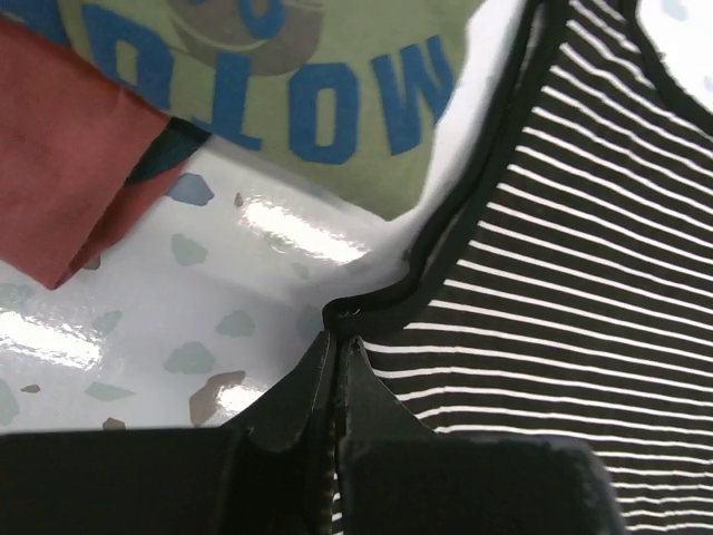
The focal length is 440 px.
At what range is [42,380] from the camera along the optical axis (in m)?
0.147

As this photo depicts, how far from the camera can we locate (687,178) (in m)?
0.232

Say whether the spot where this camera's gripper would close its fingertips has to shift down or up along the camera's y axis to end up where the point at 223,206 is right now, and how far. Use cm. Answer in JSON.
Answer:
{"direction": "up", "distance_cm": 4.8}

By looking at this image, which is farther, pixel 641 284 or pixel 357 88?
pixel 641 284

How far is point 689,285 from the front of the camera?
0.250 m

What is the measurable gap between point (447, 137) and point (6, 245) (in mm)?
159

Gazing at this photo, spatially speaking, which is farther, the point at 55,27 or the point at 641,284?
the point at 641,284

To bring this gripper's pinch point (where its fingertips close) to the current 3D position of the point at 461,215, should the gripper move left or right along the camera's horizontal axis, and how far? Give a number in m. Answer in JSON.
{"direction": "right", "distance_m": 0.051}

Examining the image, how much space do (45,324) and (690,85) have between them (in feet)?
1.036

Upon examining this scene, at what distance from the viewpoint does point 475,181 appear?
0.629 feet

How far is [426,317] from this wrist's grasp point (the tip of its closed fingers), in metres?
0.046

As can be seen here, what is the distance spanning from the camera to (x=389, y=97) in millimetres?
134

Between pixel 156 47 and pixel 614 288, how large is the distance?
233 millimetres

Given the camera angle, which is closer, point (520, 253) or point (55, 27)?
point (55, 27)

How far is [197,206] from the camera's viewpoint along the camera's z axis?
156mm

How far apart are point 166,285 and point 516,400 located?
16.7 centimetres

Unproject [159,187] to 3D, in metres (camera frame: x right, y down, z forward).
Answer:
(-0.070, -0.028, 0.147)

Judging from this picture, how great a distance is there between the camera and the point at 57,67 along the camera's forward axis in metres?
0.117

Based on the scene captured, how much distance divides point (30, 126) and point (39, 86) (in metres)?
0.011

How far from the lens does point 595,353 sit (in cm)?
23.4

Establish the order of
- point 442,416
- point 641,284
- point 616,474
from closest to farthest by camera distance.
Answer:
point 442,416, point 641,284, point 616,474

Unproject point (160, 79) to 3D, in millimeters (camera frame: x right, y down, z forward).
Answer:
(-52, -49, 111)

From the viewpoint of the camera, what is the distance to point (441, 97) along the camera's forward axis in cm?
14.8

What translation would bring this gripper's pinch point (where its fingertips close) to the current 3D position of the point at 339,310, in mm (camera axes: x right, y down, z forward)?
(-1, -9, 24)

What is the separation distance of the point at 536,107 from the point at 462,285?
8.8 cm

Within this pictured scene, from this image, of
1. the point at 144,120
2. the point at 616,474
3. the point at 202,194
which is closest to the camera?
the point at 144,120

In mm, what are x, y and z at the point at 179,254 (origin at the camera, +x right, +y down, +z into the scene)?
(-66, -6, 156)
